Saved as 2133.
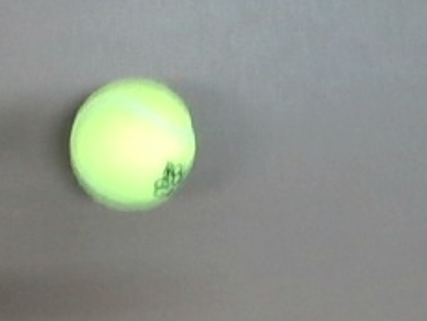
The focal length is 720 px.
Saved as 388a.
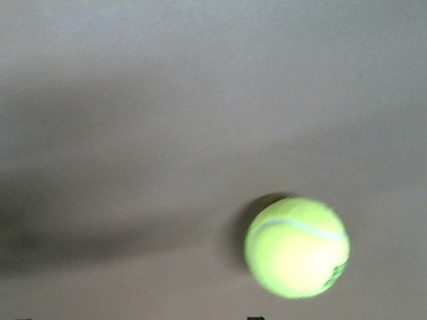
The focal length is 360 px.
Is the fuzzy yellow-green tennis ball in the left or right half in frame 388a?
right
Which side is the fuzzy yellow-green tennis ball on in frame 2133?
left
